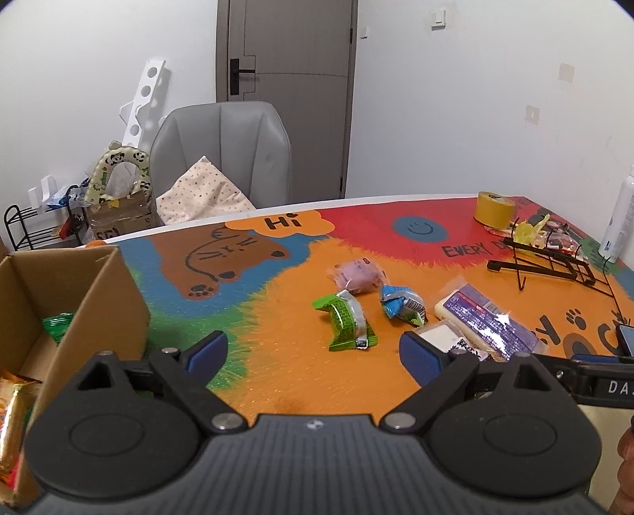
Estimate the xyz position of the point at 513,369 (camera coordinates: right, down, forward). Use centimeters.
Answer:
(6.4, 3.4, 7.6)

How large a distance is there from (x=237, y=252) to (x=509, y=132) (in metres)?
0.919

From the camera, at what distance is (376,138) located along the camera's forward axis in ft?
5.085

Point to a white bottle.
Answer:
[618, 222]

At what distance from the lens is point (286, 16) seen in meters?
1.285

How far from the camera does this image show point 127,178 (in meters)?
1.292

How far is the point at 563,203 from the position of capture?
611 mm

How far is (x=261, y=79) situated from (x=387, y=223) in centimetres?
151.6

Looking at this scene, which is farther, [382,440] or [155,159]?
[155,159]

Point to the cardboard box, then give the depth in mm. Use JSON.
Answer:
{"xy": [99, 301], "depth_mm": 154}

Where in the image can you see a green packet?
[56,323]

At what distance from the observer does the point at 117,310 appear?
0.576 ft

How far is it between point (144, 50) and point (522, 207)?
6.272ft

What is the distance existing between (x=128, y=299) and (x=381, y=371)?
21.1cm

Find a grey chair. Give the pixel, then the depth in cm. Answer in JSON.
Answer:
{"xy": [222, 155], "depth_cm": 90.2}

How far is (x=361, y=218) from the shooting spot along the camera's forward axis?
470mm

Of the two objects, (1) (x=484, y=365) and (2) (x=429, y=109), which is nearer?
(1) (x=484, y=365)

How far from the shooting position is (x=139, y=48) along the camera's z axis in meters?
1.111

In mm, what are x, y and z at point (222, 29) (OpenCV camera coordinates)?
(-525, -1341, 1226)

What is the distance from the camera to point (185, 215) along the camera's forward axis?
826 mm

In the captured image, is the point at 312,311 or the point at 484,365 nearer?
the point at 484,365
